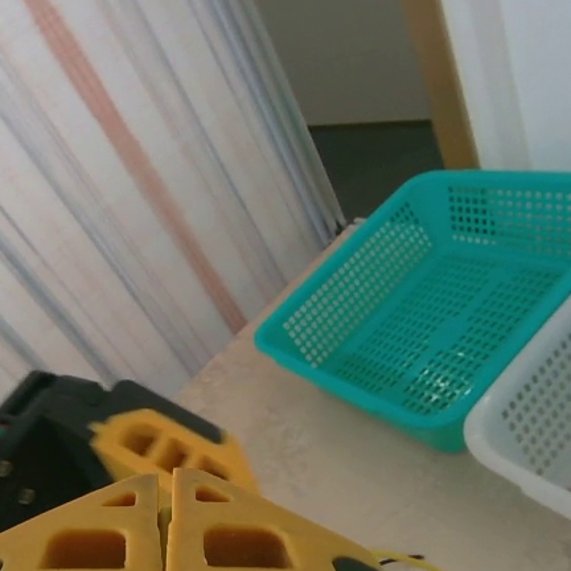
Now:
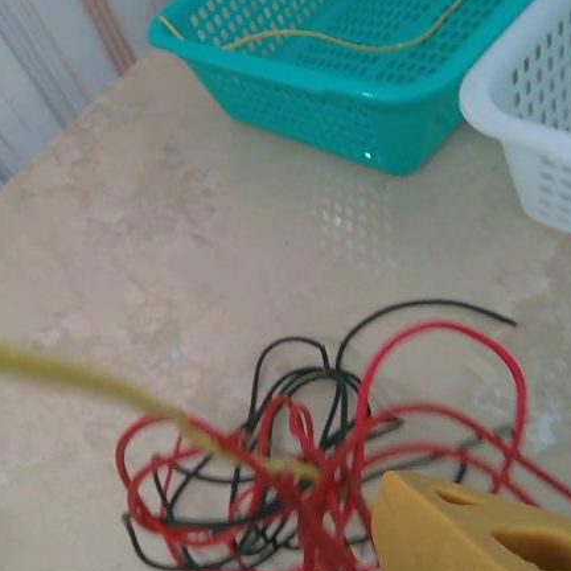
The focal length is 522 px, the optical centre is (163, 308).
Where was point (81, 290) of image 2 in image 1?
hidden
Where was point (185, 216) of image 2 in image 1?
[285, 469]
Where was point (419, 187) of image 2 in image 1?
[464, 464]
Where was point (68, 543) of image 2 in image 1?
out of view
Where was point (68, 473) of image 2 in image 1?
out of view
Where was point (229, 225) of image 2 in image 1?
[319, 481]
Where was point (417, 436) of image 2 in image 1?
out of view
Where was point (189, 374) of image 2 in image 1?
out of view
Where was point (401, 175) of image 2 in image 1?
[449, 452]
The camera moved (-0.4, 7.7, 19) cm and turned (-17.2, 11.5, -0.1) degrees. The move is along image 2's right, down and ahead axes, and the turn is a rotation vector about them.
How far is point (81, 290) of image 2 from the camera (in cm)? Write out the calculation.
Match in image 1: hidden, so can't triangulate
Estimated depth ≈ 45.6 cm
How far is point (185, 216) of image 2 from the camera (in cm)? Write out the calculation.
Match in image 1: (285, 469)
Lens distortion: small
With the camera's turn undone = (285, 469) rotated by (17.2, -11.5, 0.1) degrees = (174, 305)
Shift in y = 305 − 216 = 89 px
Pixels from centre = 305 − 308 = -3 px
Depth = (focal length × move down − pixels from centre × move ahead) / shift = (522 × 7.7 − (-3) × 19) / 89 = (4019.4 − (-57)) / 89 = 4076.4 / 89 = 45.8 cm
